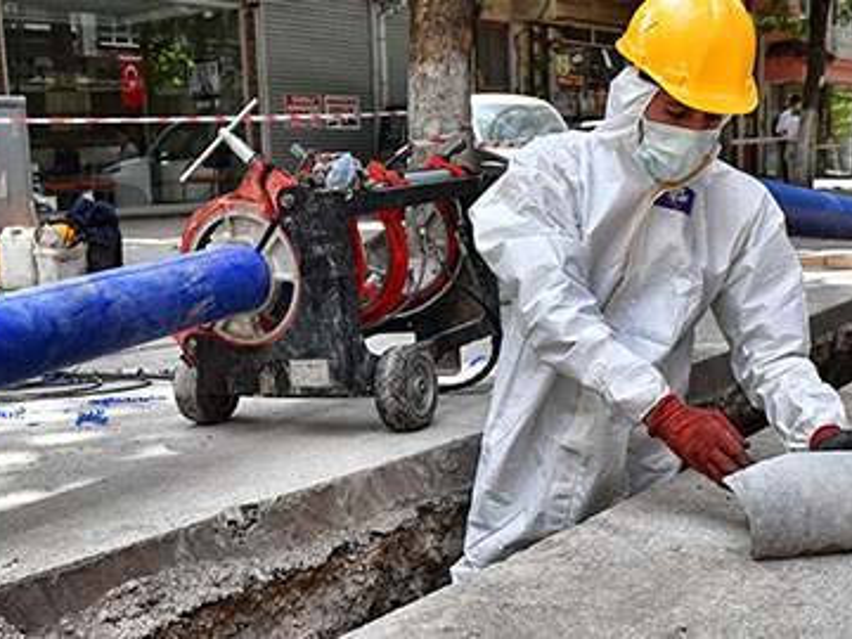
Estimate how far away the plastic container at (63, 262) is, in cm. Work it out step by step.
Opposite edges: (35, 265), (86, 265)
True size ≈ 31.9 cm
Apparent size = 86 - 35 = 51 px
Focal length ≈ 1070 px
Distance from the camera = focal length * true size / apparent size = 1070 * 31.9 / 51 = 669.3 cm
